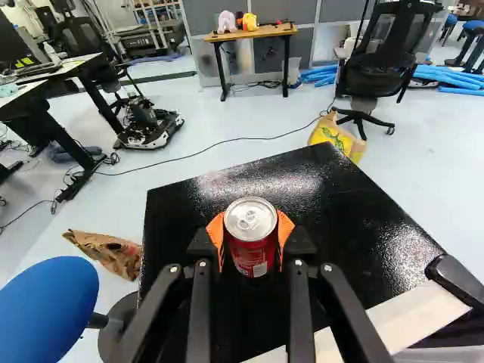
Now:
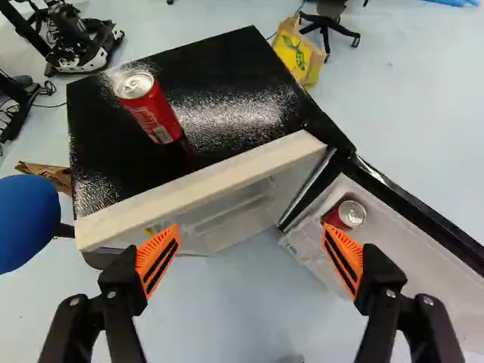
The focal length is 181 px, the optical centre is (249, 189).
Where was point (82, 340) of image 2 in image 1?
on the gripper
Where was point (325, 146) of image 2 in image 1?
[468, 310]
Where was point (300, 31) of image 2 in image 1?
[336, 123]
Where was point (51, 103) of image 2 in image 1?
[112, 171]
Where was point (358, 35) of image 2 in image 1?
[393, 124]
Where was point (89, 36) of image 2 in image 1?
[157, 122]
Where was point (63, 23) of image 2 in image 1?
[138, 112]
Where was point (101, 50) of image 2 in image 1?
[164, 133]
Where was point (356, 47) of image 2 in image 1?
[391, 134]
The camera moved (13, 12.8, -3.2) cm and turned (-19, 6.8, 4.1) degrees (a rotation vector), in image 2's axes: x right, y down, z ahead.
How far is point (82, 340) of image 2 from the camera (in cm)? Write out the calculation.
Same point in image 1: it moves with the camera, so can't triangulate
Estimated depth ≈ 9.6 cm
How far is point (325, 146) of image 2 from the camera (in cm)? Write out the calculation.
Same point in image 1: (468, 310)
Lens distortion: too large to triangulate
Estimated depth ≈ 32.0 cm
